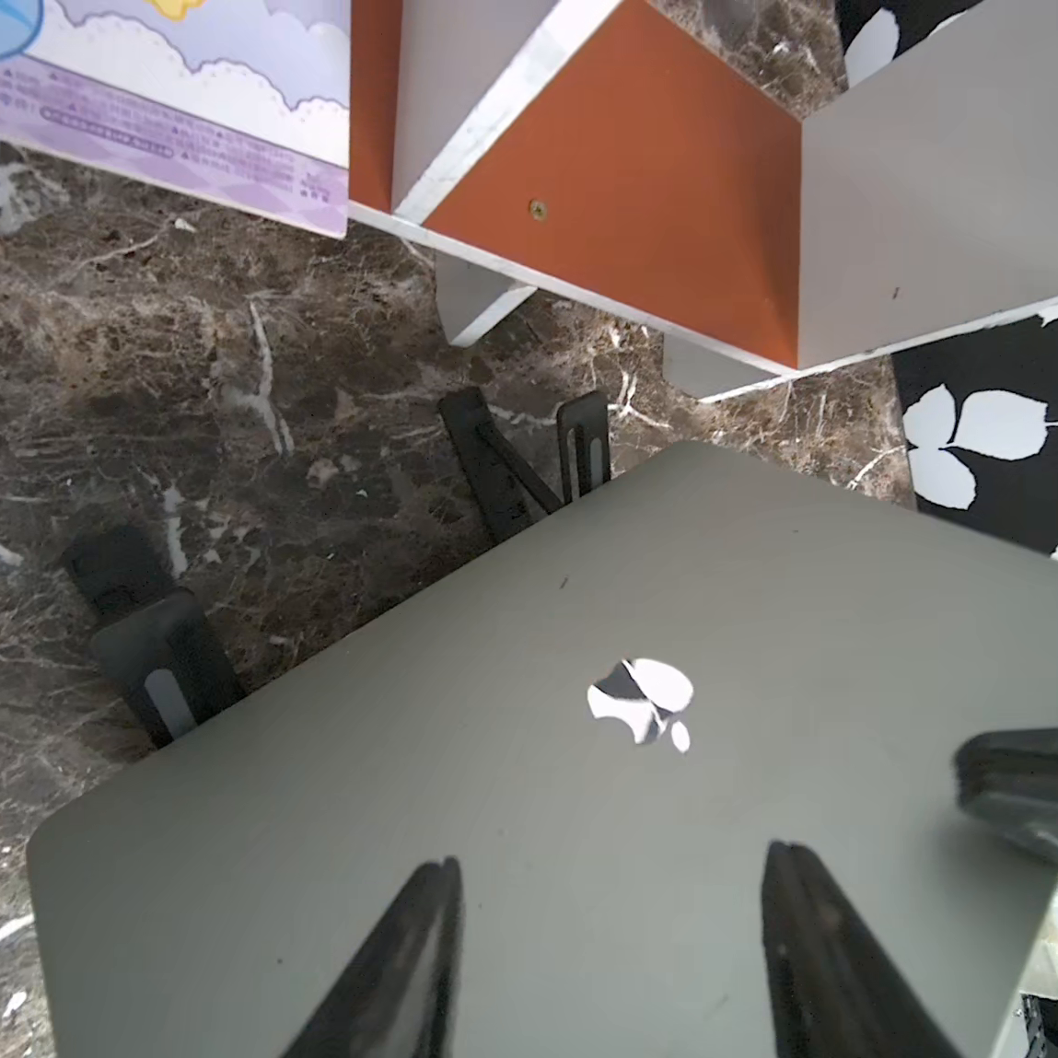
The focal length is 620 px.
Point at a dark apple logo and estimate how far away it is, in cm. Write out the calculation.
Location: (642, 692)
Edge pixels: (587, 692), (685, 709)
Apparent span = sqrt((685 - 587)**2 + (709 - 692)**2) = 99 px
Physical span ~ 2.9 cm
Depth = focal length * physical span / apparent span = 620 * 2.9 / 99 = 18.2 cm
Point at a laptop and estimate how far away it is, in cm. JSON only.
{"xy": [715, 669], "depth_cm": 18.6}
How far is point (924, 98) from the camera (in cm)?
32.2
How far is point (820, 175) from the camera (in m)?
0.370
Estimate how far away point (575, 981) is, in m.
0.118
